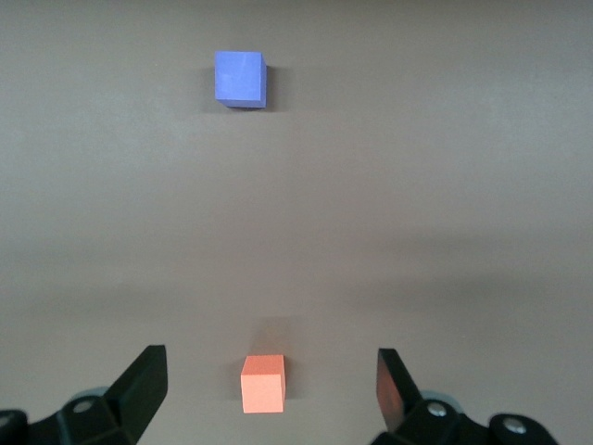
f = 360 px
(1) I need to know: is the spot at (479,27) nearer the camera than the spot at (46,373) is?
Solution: yes
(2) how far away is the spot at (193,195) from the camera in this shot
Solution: Looks like 544 mm.
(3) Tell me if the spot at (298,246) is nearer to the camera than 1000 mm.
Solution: yes
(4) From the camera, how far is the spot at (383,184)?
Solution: It's 537 mm away.
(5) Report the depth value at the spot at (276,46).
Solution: Close to 507 mm.
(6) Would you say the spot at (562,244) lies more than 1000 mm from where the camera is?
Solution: no
